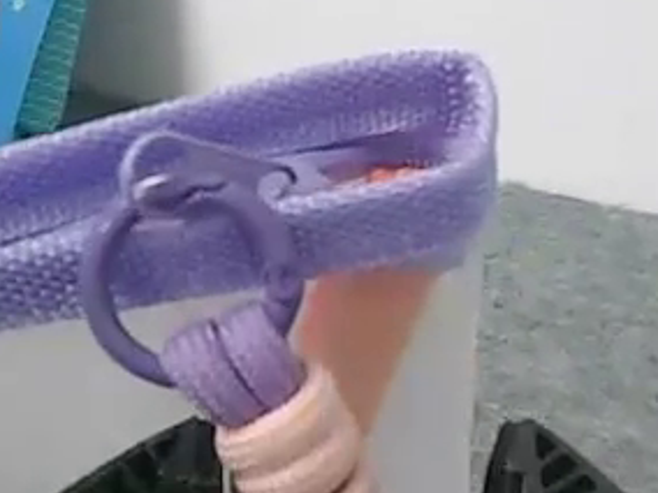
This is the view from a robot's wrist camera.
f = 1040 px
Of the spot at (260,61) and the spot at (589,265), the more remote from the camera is the spot at (260,61).
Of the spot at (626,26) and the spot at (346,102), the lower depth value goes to the spot at (346,102).
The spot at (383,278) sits 0.124 m from the camera.
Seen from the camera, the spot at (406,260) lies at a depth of 0.120 m.
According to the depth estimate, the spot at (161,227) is 0.114 m from the camera.
